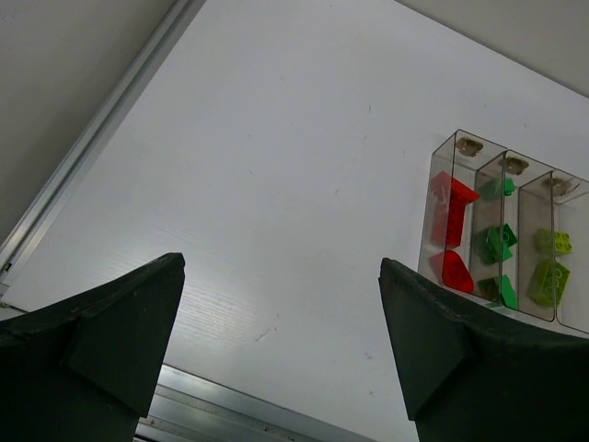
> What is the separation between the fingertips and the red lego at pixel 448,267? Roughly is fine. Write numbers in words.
Fifteen inches.
